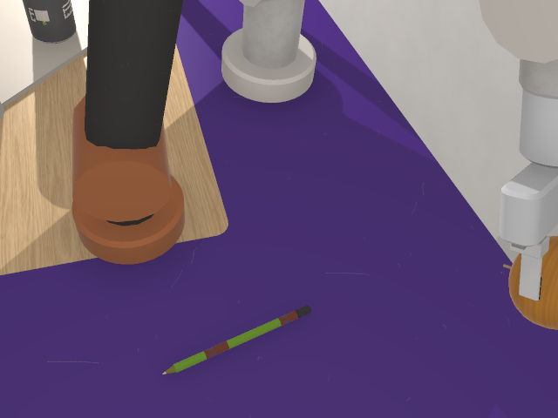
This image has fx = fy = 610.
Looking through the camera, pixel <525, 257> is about 0.46 m away.
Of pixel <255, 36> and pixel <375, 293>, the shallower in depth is pixel <375, 293>.
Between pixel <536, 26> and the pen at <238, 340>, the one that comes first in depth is pixel <536, 26>.
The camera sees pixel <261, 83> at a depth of 0.69 m.
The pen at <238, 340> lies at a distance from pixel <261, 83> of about 0.31 m.
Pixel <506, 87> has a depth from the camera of 0.66 m.
